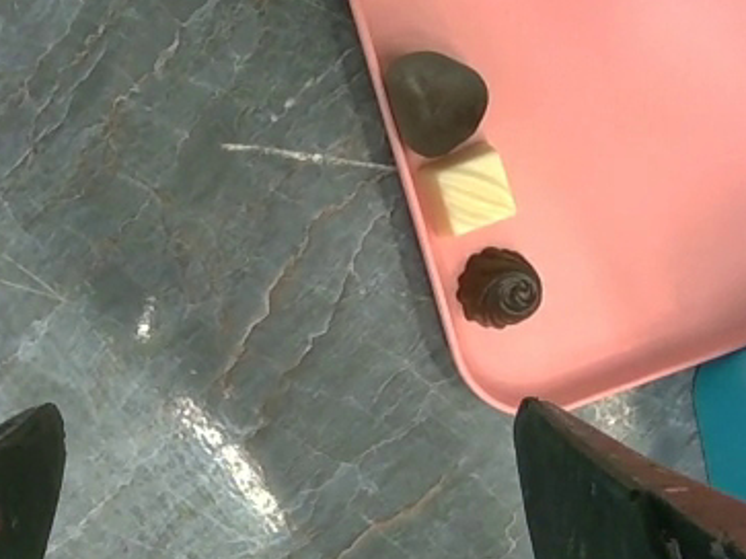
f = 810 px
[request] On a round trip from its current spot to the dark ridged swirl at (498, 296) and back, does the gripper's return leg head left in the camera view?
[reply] yes
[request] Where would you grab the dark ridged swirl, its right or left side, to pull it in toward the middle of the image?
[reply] left
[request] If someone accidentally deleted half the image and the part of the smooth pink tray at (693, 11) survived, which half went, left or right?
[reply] left
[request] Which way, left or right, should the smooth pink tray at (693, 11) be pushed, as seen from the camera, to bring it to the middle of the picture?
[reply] left
